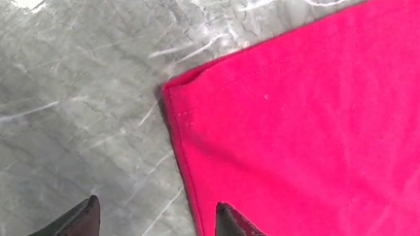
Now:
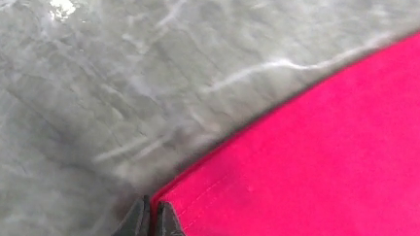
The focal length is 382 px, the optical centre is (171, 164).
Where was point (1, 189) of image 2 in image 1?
[73, 69]
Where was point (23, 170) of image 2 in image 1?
[93, 54]
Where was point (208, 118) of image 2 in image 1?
[241, 35]
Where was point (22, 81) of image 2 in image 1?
out of view
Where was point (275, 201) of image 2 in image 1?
[285, 119]
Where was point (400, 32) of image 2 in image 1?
out of view
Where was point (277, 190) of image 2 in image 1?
[287, 109]
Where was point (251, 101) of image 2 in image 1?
[273, 25]
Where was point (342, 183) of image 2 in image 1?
[336, 112]
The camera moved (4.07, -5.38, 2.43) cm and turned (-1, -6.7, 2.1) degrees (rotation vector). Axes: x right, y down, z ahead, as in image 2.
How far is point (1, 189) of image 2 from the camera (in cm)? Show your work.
Match in image 1: (73, 69)
Lens distortion: small
Corrected for the turn = (73, 69) rotated by (1, 6.7, -2.1) degrees = (116, 67)
Parallax in y = 67 - 189 = -122 px
Pixels from centre = 67 - 164 = -97 px
Depth = (focal length * move down - pixels from centre * move ahead) / parallax = (382 * (-5.38) - (-97) * 2.43) / (-122) = (-2055.16 - (-235.71)) / (-122) = -1819.45 / (-122) = 14.9 cm
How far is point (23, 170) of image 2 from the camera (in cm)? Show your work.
Match in image 1: (93, 54)
Lens distortion: small
Corrected for the turn = (93, 54) rotated by (1, 6.7, -2.1) degrees = (134, 51)
Parallax in y = 51 - 170 = -119 px
Pixels from centre = 51 - 164 = -113 px
Depth = (focal length * move down - pixels from centre * move ahead) / parallax = (382 * (-5.38) - (-113) * 2.43) / (-119) = (-2055.16 - (-274.59)) / (-119) = -1780.57 / (-119) = 15.0 cm
